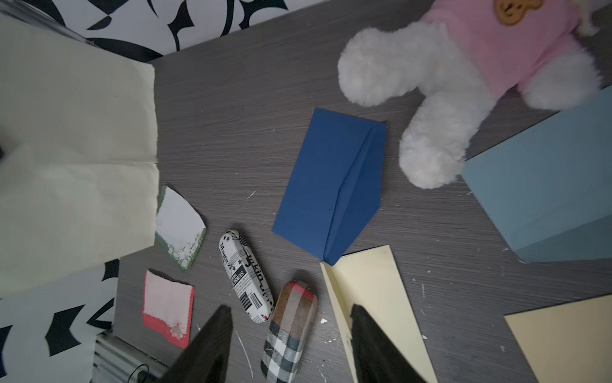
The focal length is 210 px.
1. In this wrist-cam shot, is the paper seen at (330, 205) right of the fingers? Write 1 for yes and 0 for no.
1
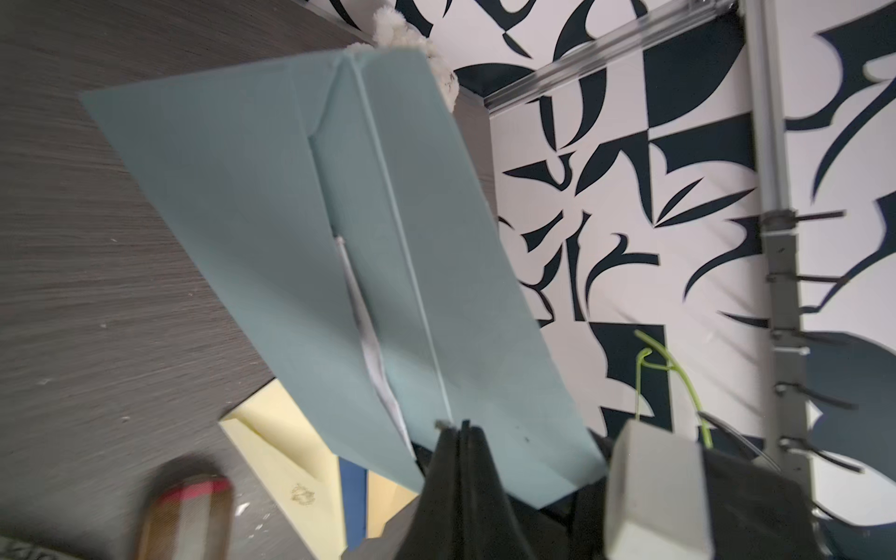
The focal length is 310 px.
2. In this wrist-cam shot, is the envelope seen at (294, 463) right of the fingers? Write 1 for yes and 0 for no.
0
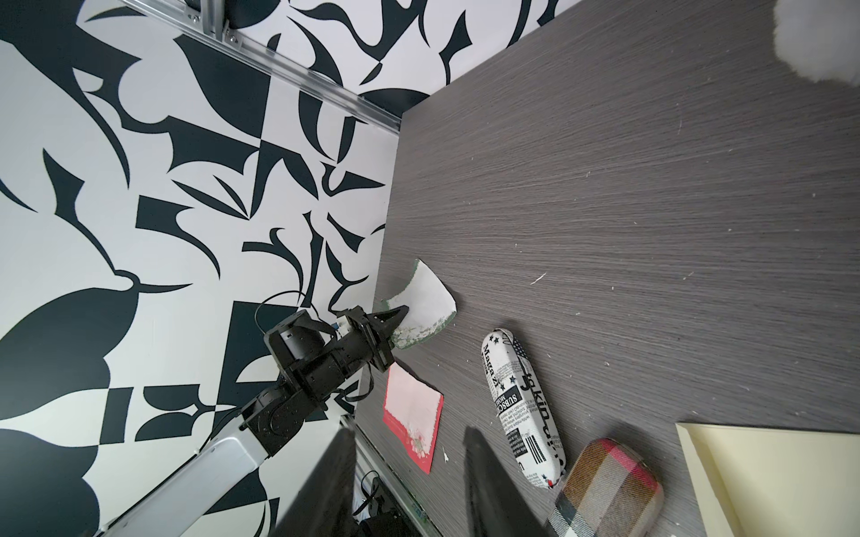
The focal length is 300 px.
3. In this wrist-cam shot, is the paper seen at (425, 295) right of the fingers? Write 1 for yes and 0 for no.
1
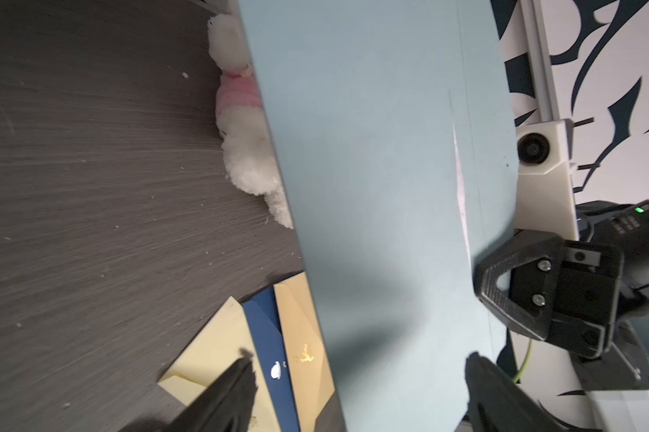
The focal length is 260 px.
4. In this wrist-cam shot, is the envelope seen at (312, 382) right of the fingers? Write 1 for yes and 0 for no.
0
